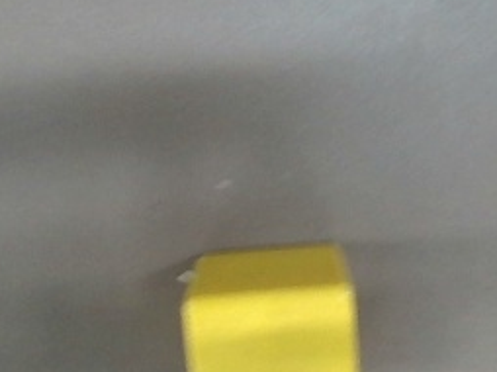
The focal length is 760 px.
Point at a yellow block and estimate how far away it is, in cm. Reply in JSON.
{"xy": [267, 314], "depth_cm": 23.6}
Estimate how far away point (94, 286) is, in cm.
27.7
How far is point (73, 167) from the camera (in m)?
0.269
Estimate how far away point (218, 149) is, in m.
0.270
